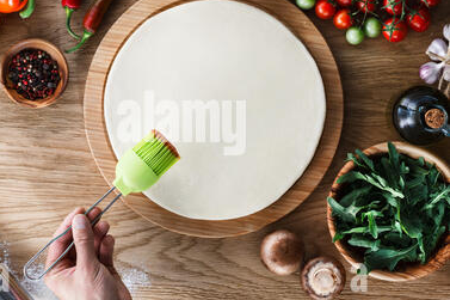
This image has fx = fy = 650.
I want to know how far the point at (x=271, y=42) is from the camera.
Options: 84 centimetres | 174 centimetres | 40 centimetres
84 centimetres
The silicone pastry brush is how far from the camera?
Options: 79 centimetres | 43 centimetres
79 centimetres
How far off is the round pizza dough from whoever took this picture?
Options: 134 centimetres | 84 centimetres
84 centimetres
Please estimate how far the silicone pastry brush at (x=125, y=183) lies from the round pizza dough at (x=233, y=99).
Options: 18 centimetres | 39 centimetres
18 centimetres
What's the distance to the point at (x=344, y=100) from the camera position?
Options: 86 centimetres | 41 centimetres | 182 centimetres | 19 centimetres
86 centimetres
